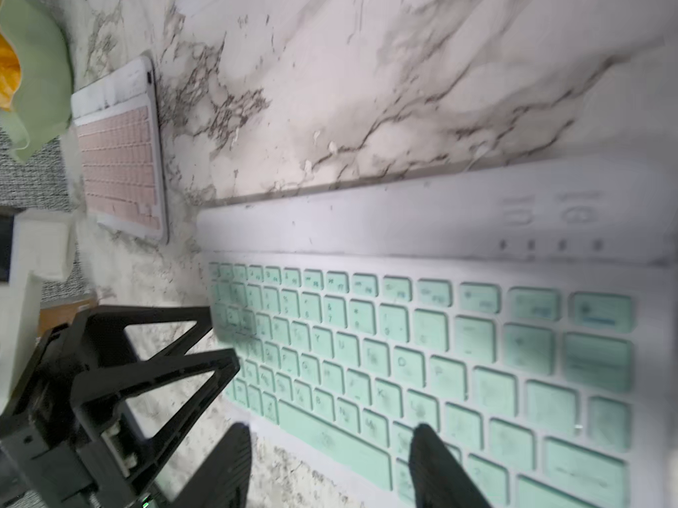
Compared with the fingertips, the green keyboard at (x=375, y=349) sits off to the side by 2 cm to the right.
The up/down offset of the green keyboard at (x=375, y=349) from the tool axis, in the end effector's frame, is 2 cm down.
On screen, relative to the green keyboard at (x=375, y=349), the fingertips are lower.
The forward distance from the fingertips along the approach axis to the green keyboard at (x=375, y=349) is 6 cm.
